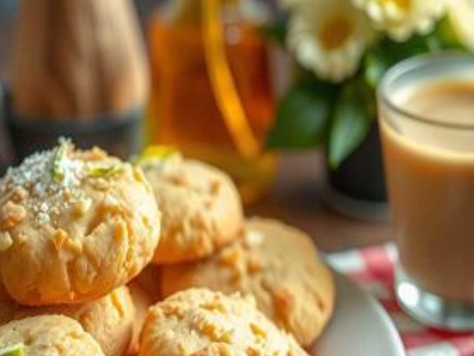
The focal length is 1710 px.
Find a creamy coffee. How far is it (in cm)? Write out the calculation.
Position in the image: (469, 186)
Opposite edges: (468, 80), (473, 300)
Apparent span = sqrt((473 - 468)^2 + (300 - 80)^2) = 220 px
True span: about 8.9 cm
Depth = focal length * true span / apparent span = 1710 * 8.9 / 220 = 69.2 cm
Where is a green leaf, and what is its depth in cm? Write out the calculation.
Position in the image: (350, 121)
Opposite edges: (335, 167), (362, 82)
Apparent span = sqrt((362 - 335)^2 + (167 - 82)^2) = 89 px
True span: about 4.0 cm
Depth = focal length * true span / apparent span = 1710 * 4.0 / 89 = 76.9 cm
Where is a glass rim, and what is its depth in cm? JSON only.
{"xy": [468, 57], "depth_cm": 72.0}
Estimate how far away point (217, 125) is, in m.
0.82
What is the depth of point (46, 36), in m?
0.81
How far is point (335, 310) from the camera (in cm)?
66.5
